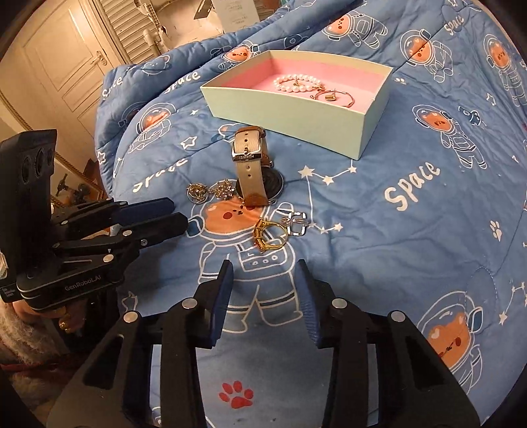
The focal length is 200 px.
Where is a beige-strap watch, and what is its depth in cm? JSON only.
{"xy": [249, 147], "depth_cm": 12.3}
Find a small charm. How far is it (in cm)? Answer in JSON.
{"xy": [196, 192], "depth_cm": 17.6}
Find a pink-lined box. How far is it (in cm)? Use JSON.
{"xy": [244, 94], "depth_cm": 17.9}
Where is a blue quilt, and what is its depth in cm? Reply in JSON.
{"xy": [418, 227], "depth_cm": 11.6}
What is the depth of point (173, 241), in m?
0.15
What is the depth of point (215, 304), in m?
0.08
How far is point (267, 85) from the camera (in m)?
0.27
